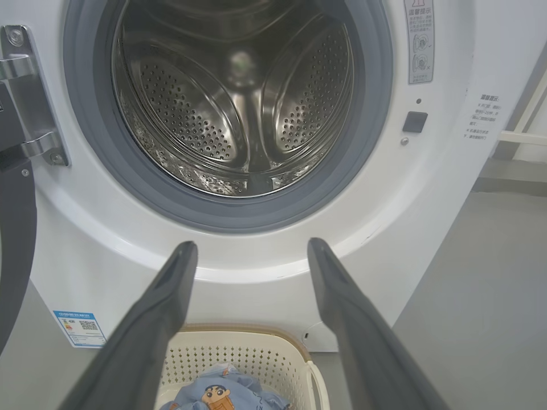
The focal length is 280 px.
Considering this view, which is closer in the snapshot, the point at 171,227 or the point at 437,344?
the point at 171,227

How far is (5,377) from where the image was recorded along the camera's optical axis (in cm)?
43.7

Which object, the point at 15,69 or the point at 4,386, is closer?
the point at 15,69

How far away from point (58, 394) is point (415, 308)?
71.6 cm

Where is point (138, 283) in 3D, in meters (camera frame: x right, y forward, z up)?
(-0.189, 0.385, -0.110)

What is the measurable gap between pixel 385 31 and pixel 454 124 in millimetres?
120

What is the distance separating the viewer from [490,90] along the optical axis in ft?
0.90

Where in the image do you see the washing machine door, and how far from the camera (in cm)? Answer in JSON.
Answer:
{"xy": [12, 228], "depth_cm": 24.4}

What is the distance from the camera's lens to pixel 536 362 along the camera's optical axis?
1.890ft

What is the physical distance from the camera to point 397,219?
35.5cm

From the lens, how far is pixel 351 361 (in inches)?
2.71

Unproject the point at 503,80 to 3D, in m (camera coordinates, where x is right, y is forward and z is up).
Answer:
(0.220, 0.269, 0.120)

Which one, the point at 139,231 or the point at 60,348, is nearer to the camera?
the point at 139,231

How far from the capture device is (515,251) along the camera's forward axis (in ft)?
2.93

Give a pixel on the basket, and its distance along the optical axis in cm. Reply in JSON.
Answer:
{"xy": [237, 340], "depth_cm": 43.7}

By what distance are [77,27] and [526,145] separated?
1770 mm

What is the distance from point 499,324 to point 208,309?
2.162 ft

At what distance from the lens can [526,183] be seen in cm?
122.7

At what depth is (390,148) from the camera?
32.0 centimetres
